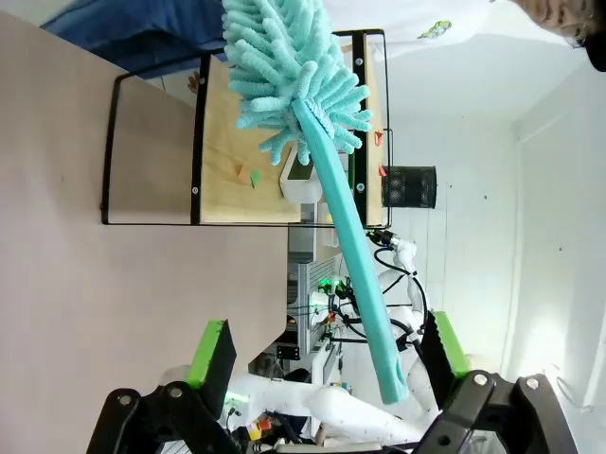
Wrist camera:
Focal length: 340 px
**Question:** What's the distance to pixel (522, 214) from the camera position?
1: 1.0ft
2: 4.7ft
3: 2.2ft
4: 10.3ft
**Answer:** 4

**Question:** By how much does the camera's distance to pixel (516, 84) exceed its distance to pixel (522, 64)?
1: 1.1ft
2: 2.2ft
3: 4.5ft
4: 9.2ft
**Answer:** 1

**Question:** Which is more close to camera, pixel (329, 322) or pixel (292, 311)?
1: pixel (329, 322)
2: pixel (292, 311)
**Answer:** 2

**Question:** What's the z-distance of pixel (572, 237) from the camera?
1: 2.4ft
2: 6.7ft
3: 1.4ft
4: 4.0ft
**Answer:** 2

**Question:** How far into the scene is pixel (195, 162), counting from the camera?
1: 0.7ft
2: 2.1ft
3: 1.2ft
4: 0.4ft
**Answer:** 3

